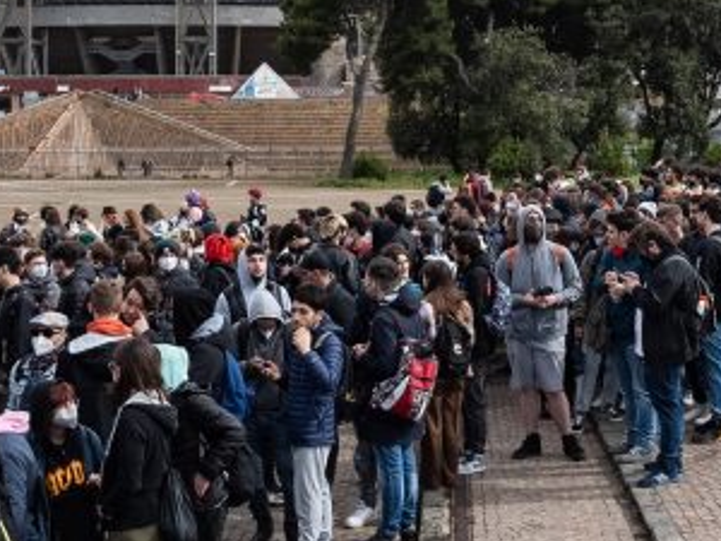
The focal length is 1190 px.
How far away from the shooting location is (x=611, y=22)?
40.8 metres

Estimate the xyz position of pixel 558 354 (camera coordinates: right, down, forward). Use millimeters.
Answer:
(1327, 560, 8225)

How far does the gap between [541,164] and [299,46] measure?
1086cm

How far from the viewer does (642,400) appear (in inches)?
325

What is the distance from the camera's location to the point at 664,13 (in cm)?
4079

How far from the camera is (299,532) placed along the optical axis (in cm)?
680

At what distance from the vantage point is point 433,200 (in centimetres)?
1399

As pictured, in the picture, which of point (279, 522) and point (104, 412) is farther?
point (279, 522)

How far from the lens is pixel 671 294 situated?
24.7ft

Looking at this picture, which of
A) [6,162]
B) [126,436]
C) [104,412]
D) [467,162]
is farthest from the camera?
[6,162]

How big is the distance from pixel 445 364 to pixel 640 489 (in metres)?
1.46

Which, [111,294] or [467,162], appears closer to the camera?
[111,294]

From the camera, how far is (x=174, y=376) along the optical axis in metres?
5.68

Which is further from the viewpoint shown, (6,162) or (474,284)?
(6,162)

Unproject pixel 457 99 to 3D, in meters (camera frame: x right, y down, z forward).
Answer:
(3.32, -5.87, 41.00)

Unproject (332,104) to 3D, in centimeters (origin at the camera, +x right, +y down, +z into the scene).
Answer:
(-137, -811, 5791)

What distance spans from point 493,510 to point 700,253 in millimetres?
2396

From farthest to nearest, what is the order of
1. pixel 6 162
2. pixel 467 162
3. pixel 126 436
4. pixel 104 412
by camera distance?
pixel 6 162 → pixel 467 162 → pixel 104 412 → pixel 126 436

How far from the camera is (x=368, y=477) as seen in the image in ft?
25.5

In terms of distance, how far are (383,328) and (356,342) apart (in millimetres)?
849

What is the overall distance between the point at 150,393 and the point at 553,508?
351 centimetres

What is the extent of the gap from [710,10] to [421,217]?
32141 mm

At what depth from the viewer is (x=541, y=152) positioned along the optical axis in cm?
3642
